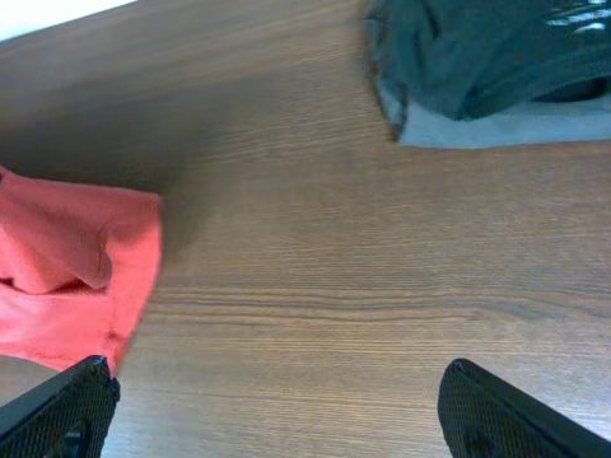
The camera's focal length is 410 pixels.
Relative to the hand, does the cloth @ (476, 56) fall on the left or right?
Right.
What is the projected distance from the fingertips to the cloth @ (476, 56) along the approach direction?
0.272 m.
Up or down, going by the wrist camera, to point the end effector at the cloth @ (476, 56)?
Up.
